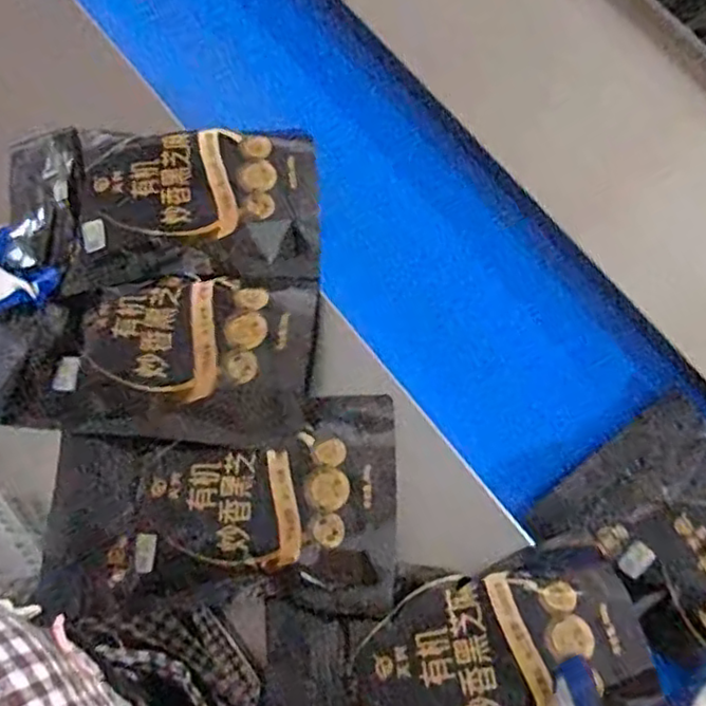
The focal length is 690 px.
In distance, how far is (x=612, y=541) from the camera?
541 mm

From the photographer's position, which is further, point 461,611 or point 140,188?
point 140,188

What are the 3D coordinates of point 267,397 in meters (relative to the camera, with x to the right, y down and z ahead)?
(-0.065, 0.034, 0.532)

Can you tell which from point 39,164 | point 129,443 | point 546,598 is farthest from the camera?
point 39,164

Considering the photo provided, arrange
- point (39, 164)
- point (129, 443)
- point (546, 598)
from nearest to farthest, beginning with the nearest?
point (546, 598) < point (129, 443) < point (39, 164)

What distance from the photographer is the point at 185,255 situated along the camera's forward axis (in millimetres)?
560

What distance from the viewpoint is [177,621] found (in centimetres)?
51.0

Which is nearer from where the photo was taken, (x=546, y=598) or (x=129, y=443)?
(x=546, y=598)

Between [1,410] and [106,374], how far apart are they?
0.270 ft

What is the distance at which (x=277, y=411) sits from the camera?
1.742 feet

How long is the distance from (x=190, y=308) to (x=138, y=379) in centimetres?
6.5

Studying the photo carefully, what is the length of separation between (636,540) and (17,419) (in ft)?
1.560

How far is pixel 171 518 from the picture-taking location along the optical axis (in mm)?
504

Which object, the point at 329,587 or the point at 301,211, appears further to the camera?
the point at 301,211

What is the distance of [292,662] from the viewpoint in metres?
0.491

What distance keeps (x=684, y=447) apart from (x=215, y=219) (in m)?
0.424

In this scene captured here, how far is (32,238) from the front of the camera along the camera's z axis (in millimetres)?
547

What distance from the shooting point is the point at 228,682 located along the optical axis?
499mm

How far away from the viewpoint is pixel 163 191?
1.836ft

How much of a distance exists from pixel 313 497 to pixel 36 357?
24.4 centimetres

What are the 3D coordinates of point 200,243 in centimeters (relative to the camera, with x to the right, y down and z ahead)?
(-12.2, -8.8, 55.8)

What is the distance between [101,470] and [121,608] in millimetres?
99

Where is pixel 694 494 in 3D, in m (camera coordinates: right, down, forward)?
(0.272, 0.112, 0.549)
